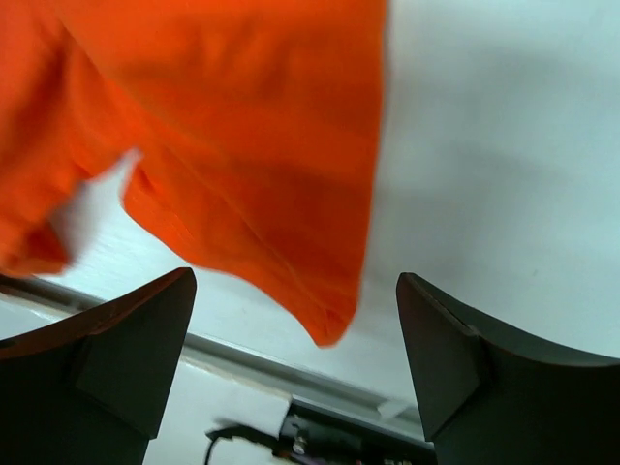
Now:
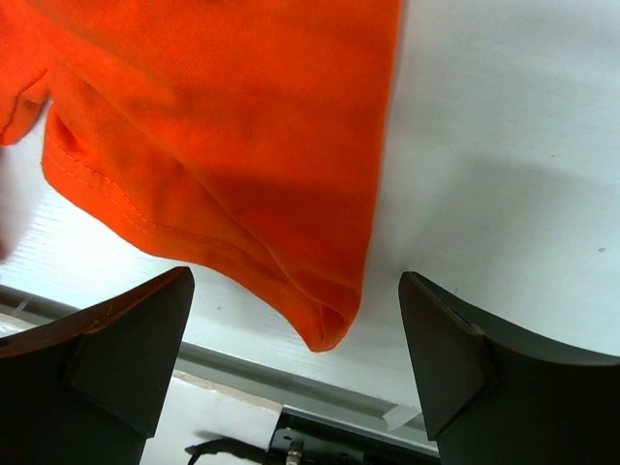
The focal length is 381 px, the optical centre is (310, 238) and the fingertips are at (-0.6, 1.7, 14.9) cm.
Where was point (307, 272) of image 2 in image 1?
[314, 281]
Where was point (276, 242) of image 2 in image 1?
[292, 258]
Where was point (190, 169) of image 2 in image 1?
[232, 205]
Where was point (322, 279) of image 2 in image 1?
[326, 288]
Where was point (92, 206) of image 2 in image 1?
[158, 231]
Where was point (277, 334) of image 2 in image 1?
[289, 333]
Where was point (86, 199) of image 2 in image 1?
[155, 225]
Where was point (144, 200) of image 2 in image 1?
[196, 226]
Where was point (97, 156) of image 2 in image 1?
[166, 196]
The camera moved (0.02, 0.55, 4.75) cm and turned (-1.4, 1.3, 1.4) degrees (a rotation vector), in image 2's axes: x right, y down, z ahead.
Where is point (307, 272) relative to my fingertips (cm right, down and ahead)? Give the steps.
Same point in image 1: (314, 281)
Lens distortion: small
With the camera's turn undone = (314, 281) rotated by (1.4, -1.3, -1.4) degrees = (306, 272)
Shift in x = 306 − 307 = -1 px, too small to triangulate
Estimated depth ≈ 14.6 cm
Right of the camera = (x − centre x) × depth ÷ focal length = (307 − 310) × 14.6 ÷ 381 = -0.1 cm
Down from the camera = (y − centre y) × depth ÷ focal length = (272 − 238) × 14.6 ÷ 381 = 1.3 cm
Offset = (right, down, depth) − fingertips = (-0.1, 1.3, 14.6) − (-0.6, 1.7, 14.9) = (0.5, -0.4, -0.3) cm
Between the fingers? yes
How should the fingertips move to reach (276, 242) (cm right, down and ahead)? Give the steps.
Same point in image 1: (292, 258)
Lens distortion: small
With the camera's turn undone = (292, 258) rotated by (1.4, -1.3, -1.4) degrees = (284, 249)
Shift in x = 284 − 276 = 8 px, too small to triangulate
Estimated depth ≈ 14.1 cm
Right of the camera = (x − centre x) × depth ÷ focal length = (276 − 310) × 14.1 ÷ 381 = -1.3 cm
Down from the camera = (y − centre y) × depth ÷ focal length = (242 − 238) × 14.1 ÷ 381 = 0.1 cm
Offset = (right, down, depth) − fingertips = (-1.3, 0.1, 14.1) − (-0.6, 1.7, 14.9) = (-0.7, -1.6, -0.8) cm
Between the fingers? maybe
